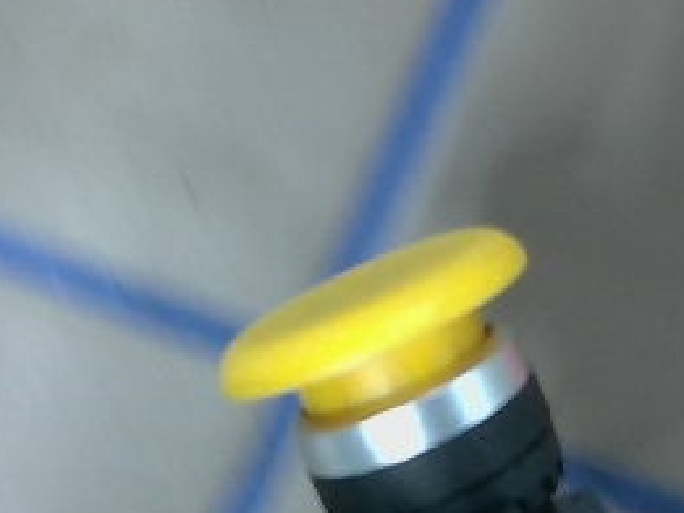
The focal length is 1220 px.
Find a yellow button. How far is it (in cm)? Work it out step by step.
Pixel: (394, 325)
Edges: (238, 400), (523, 267)
Size in the image = √((523 − 238)² + (400 − 267)²) = 315 px
Physical size ≈ 3.7 cm
Depth = focal length × physical size ÷ size in the image = 1220 × 3.7 ÷ 315 = 14.3 cm
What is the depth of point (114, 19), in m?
0.265
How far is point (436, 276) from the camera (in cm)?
13.8
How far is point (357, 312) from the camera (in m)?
0.134
